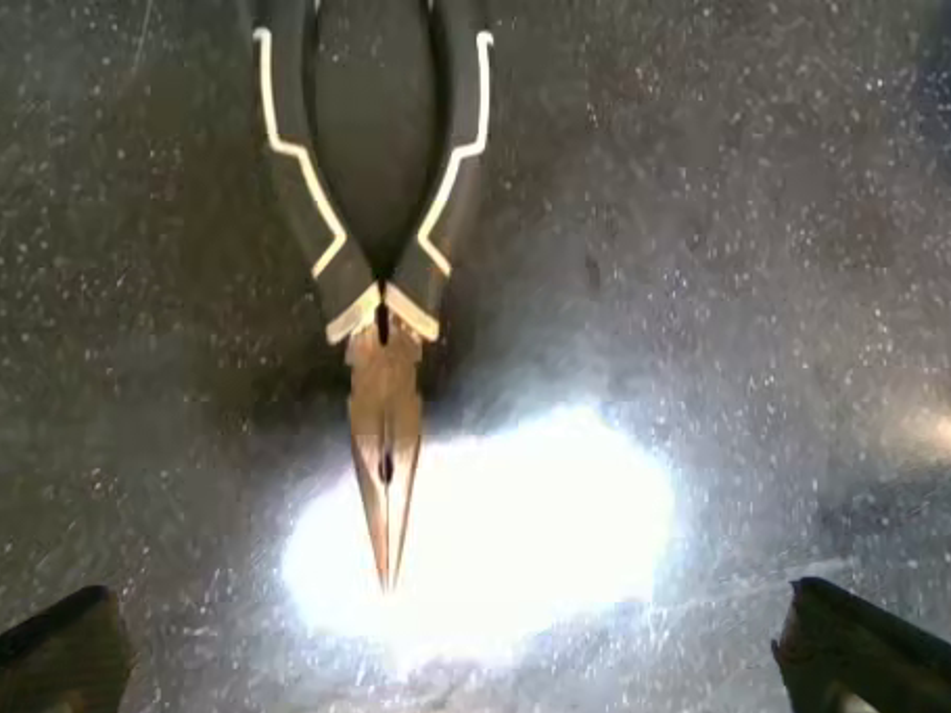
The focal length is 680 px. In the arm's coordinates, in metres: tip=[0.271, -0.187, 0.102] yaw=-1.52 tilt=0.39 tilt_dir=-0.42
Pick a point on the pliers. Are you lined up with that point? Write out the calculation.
Pliers: pixel (379, 312)
Going straight down, the gripper lands at: (405, 489)
Offset right in the picture ≈ -0.005 m
Offset up in the picture ≈ 0.042 m
Picture right, in the arm's axes = (cos(yaw), sin(yaw)) = (cos(-1.52), sin(-1.52)) = (0.051, -0.999)
Picture up, in the arm's axes = (-sin(yaw), cos(yaw)) = (0.999, 0.051)
Move = offset right · picture right + offset up · picture up = -0.005 · (0.051, -0.999) + 0.042 · (0.999, 0.051) = (0.042, 0.007) m
Goal = tip + move = (0.271, -0.187) + (0.042, 0.007) = (0.313, -0.180) m
Distance to move = √(0.042² + 0.007²) = 0.043 m
Lined up (within 0.02 m)? 0.043 ≥ 0.02, so no
